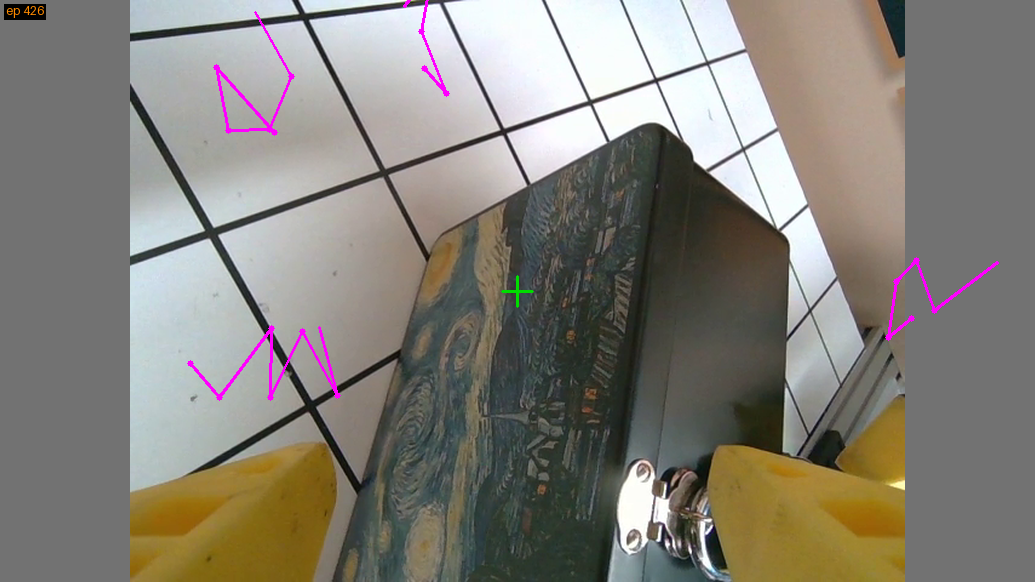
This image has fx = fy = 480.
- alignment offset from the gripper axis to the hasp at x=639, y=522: right: 31 mm; down: 36 mm
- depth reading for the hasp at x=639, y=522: 124 mm
